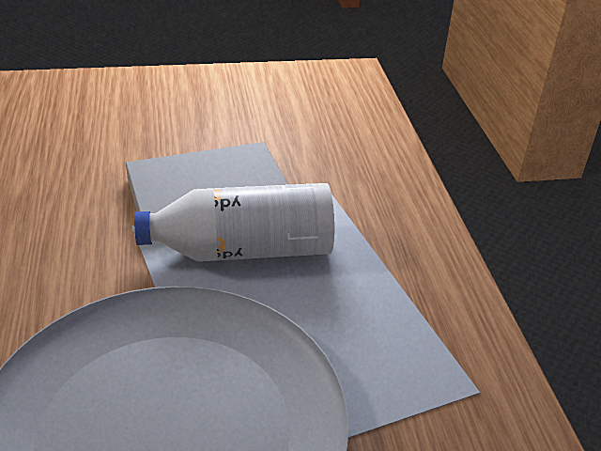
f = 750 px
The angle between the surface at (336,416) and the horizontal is 32°.
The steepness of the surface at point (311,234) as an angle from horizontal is 76°.
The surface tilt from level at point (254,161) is 0°.
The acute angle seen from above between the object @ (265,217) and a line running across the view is 8°.
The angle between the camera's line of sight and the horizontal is 39°.
